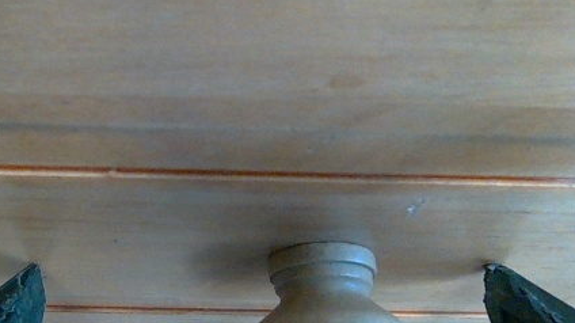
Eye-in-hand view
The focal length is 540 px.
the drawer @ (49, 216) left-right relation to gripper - Left
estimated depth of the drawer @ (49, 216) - 8.0cm
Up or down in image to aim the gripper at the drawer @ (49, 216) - Up
